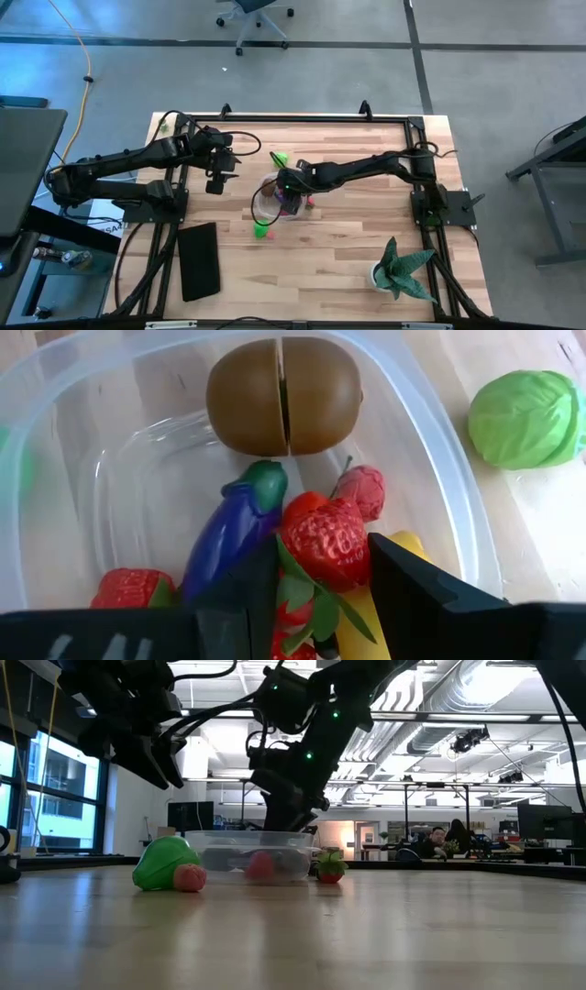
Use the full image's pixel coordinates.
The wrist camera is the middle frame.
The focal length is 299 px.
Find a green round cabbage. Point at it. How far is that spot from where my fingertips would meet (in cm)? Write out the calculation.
Where the fingertips would meet: at (326, 547), depth ≈ 10.9 cm
Green round cabbage: at (525, 418), depth ≈ 13.4 cm
Forward = object depth − fingertip depth = 13.4 − 10.9 = 2.5 cm
Right of the fingertips ≈ 9.3 cm
Down from the fingertips ≈ -5.4 cm
Total distance = √(forward² + right² + down²) = √(2.5² + 9.3² + (-5.4)²) = 11.0 cm
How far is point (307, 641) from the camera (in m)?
0.098
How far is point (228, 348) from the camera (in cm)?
16.5
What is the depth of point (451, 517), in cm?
15.9
